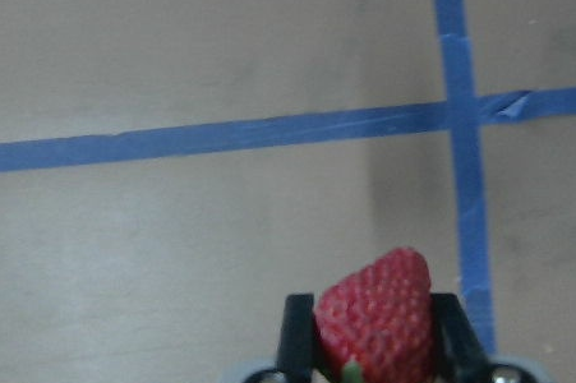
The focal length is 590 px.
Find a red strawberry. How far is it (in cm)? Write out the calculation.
Pixel: (373, 317)
Endpoints: (319, 336), (431, 329)
Apparent size = sqrt((431 - 319)^2 + (336 - 329)^2) = 112 px
Actual size: about 2.6 cm
Distance from the camera = focal length * actual size / apparent size = 590 * 2.6 / 112 = 13.7 cm
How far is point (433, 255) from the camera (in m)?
0.205
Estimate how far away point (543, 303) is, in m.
0.207
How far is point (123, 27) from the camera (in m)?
0.199
